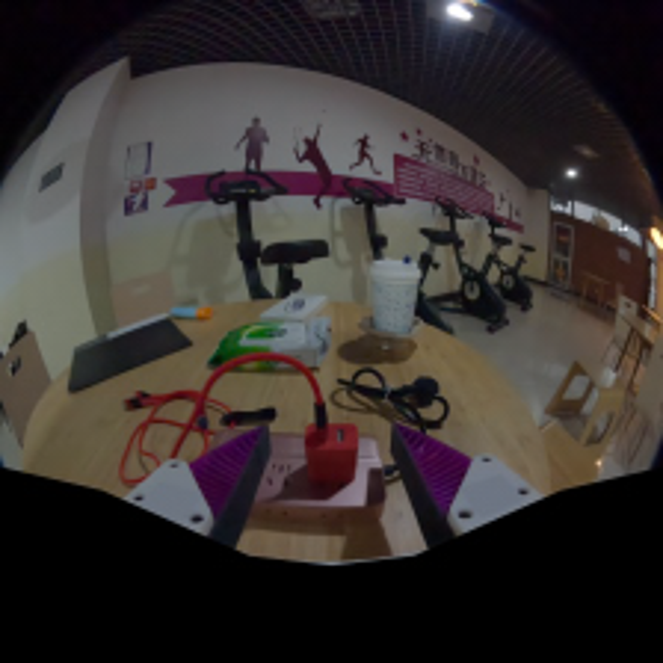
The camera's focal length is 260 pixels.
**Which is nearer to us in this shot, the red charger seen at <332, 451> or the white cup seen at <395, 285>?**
red charger

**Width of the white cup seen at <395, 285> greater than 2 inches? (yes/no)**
yes

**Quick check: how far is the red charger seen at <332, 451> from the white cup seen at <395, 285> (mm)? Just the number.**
300

